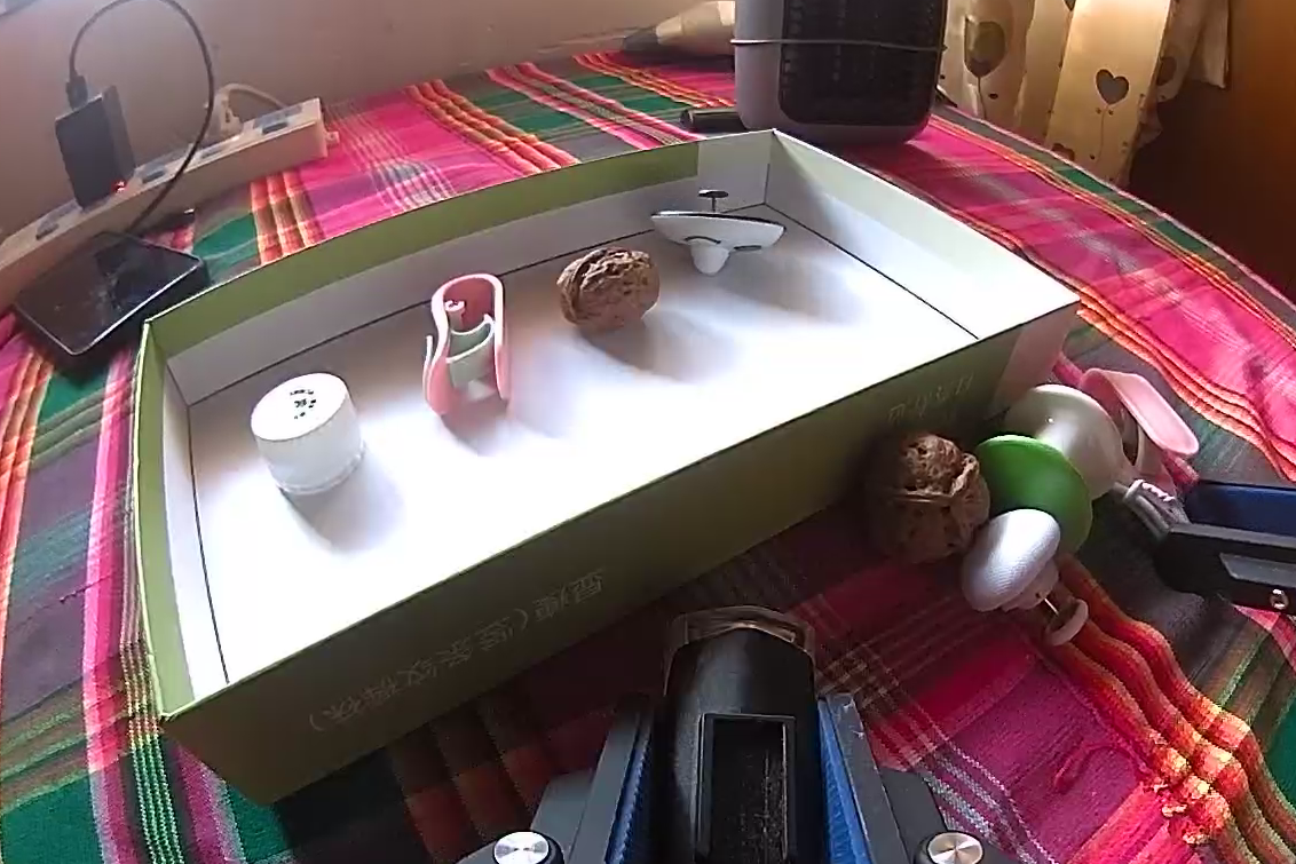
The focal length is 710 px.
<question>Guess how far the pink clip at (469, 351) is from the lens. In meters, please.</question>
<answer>0.172</answer>
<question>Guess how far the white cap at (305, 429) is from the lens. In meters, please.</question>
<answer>0.143</answer>
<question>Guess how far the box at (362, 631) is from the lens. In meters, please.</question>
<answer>0.095</answer>
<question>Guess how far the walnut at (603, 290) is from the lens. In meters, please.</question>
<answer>0.188</answer>
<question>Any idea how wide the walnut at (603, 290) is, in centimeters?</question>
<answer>2.9</answer>
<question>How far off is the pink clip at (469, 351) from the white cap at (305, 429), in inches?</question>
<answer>1.9</answer>
